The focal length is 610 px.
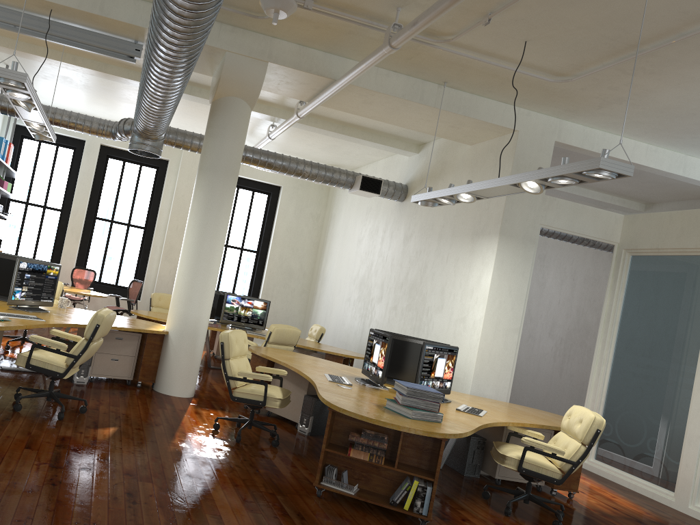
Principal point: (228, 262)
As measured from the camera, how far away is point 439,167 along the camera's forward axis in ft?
31.7

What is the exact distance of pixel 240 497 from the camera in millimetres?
4307

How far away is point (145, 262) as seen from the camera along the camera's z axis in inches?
551

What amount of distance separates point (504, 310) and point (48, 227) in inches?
589

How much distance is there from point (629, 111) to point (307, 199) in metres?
7.82

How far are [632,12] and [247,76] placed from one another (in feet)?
12.6

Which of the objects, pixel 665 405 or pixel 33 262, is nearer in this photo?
pixel 33 262

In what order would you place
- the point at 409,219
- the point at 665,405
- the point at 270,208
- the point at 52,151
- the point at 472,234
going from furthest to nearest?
the point at 52,151, the point at 270,208, the point at 409,219, the point at 472,234, the point at 665,405

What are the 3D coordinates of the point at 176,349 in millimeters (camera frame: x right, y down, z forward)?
(-639, 1053, 7327)

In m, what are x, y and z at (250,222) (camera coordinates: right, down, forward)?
(0.81, -1.50, 22.69)

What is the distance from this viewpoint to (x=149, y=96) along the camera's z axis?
6846 mm

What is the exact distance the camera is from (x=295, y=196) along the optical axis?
1447 centimetres

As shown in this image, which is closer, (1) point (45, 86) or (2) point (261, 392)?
(2) point (261, 392)

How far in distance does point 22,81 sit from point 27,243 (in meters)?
14.4

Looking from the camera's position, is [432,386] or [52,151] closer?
[432,386]

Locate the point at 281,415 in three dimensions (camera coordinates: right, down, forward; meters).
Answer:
(0.61, 1.79, 7.06)

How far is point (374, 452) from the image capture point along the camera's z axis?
4529 mm

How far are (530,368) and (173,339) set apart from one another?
965 cm

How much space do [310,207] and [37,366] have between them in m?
10.2

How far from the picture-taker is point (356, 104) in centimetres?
808

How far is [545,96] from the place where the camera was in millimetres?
7319

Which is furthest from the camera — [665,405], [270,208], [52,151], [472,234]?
[52,151]

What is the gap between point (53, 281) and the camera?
23.1 feet
